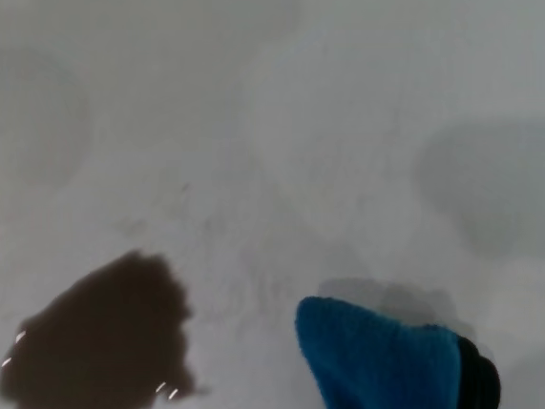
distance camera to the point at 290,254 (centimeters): 22
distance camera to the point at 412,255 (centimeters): 22
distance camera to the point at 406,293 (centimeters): 21
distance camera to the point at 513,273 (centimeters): 21
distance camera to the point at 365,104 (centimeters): 22
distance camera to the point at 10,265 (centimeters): 23
